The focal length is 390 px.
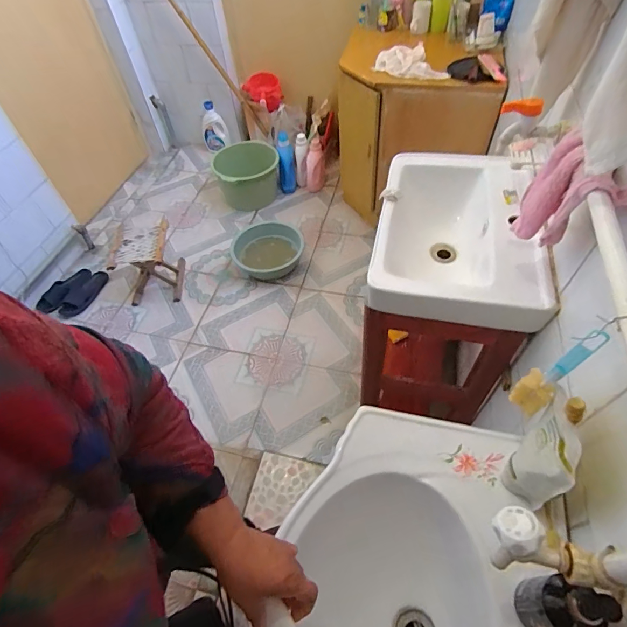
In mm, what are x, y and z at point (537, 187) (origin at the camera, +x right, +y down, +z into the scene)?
(373, -210, 644)

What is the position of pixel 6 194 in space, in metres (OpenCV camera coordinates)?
(-1.279, -0.494, 1.613)

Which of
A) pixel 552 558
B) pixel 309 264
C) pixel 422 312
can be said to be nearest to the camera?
pixel 552 558

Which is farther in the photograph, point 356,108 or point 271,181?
point 271,181

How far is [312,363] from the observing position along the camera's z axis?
154.8 centimetres

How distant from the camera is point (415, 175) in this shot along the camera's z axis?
3.352 ft

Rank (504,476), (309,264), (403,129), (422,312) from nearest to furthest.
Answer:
1. (504,476)
2. (422,312)
3. (403,129)
4. (309,264)

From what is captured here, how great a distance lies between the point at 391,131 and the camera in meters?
1.612

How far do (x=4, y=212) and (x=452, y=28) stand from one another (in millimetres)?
2004

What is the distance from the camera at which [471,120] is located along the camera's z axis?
151.6 cm

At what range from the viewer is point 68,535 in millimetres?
225

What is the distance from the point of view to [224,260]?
75.58 inches

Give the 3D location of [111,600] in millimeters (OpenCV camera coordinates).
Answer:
(-134, 191, 258)

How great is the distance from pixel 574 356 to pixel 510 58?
1.409 metres

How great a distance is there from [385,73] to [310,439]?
54.58 inches

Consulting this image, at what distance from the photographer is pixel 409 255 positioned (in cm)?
98.6

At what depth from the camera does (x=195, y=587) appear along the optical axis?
1116 millimetres

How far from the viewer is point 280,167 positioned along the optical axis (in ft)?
6.872

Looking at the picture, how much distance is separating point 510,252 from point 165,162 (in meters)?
2.265

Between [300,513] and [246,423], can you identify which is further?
[246,423]

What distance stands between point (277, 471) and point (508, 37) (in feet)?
5.847

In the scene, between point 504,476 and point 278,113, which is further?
point 278,113

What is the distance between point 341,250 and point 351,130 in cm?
54.2
